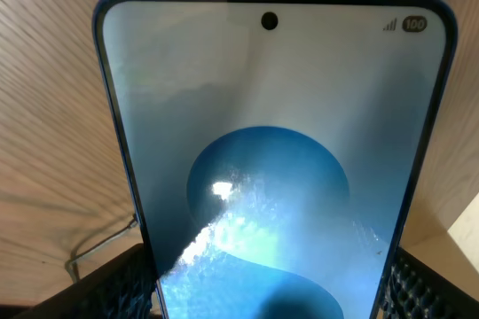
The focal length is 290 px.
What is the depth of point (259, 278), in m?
0.090
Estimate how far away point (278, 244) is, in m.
0.085
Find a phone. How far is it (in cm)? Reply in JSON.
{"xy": [275, 94], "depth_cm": 6.7}
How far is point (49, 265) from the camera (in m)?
0.298
